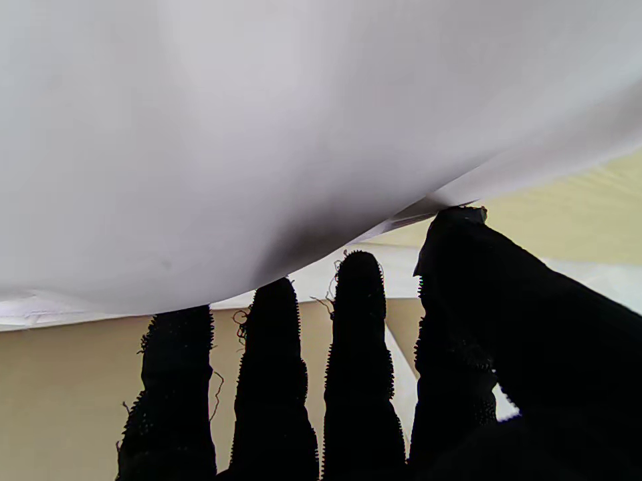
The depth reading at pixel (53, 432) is 23.7 cm.
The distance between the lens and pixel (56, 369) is 25.7 cm.
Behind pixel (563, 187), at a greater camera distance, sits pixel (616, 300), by 19.5 cm.
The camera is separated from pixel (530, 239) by 37.6 cm.
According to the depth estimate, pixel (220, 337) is 29.8 cm from the camera.
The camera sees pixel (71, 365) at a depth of 26.0 cm.
